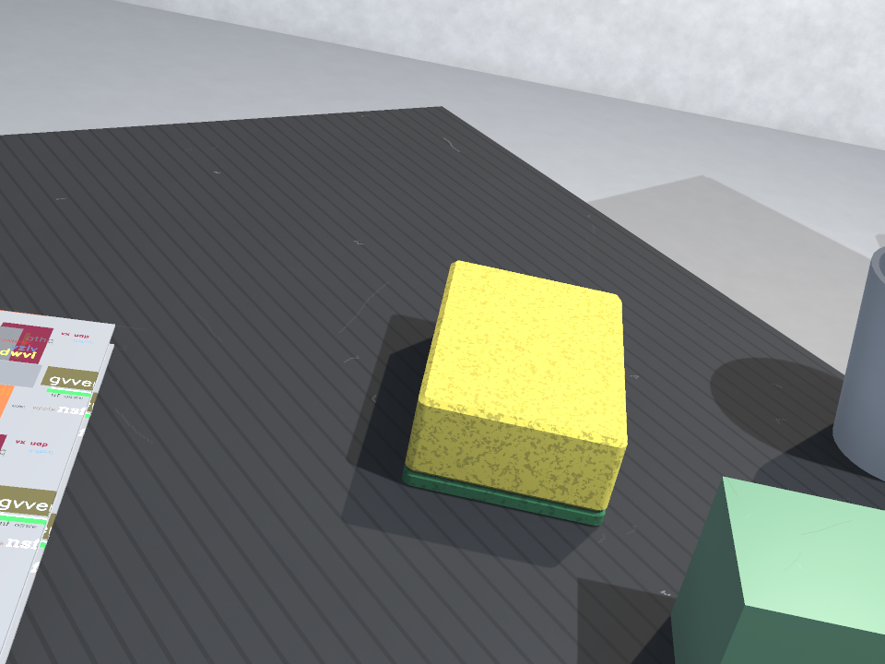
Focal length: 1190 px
[request] Compute the depth of the sponge at (522, 396) in camera coordinates. I need it in inches. Format: JSON
[reply] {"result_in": 16.4}
[request] Does point (25, 446) appear deeper in the image than point (453, 273)? Format: JSON
[reply] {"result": false}
[request] Estimate the distance from the camera to point (69, 29). I need it in inches. Format: JSON
[reply] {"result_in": 116.4}
